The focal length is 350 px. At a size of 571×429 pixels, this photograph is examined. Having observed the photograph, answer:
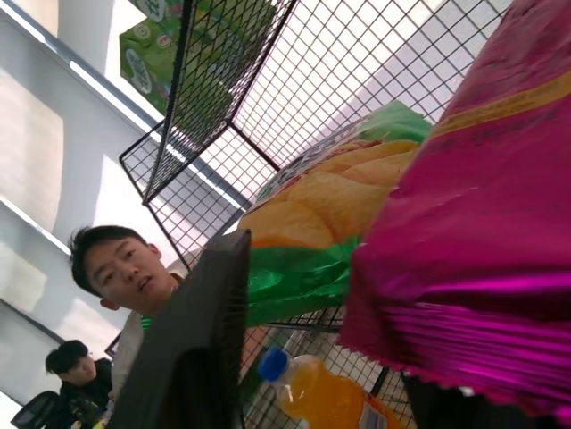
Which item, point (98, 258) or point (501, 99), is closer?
point (501, 99)

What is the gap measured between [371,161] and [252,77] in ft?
0.776

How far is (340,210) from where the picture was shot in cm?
12.3

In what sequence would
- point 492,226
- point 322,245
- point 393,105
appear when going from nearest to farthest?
point 492,226
point 322,245
point 393,105

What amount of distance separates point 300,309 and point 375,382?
14.23 inches

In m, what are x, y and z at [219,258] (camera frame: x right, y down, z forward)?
(-0.014, 0.010, 0.078)

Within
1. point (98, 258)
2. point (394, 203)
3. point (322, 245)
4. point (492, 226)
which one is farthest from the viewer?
point (98, 258)

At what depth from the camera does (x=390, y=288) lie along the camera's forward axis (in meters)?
0.066

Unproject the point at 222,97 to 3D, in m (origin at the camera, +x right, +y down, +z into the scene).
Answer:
(-0.053, -0.102, 0.312)

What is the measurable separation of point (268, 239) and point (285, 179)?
0.204 ft

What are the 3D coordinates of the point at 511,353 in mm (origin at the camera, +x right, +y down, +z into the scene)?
(33, 20, 51)

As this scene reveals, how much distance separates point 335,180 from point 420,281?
3.00 inches

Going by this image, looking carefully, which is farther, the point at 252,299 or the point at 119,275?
the point at 119,275

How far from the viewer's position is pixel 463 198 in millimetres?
71

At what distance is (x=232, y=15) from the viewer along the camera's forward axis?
23.3cm

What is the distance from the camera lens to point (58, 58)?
3.567 ft

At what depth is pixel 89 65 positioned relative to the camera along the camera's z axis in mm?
1063

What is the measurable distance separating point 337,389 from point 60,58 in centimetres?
124.8

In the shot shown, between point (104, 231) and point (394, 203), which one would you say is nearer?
point (394, 203)

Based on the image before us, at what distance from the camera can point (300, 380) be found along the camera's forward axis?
31.1cm

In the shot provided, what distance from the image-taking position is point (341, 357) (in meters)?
0.517

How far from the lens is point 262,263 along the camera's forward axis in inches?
4.96

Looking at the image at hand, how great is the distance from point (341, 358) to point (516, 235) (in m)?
0.508
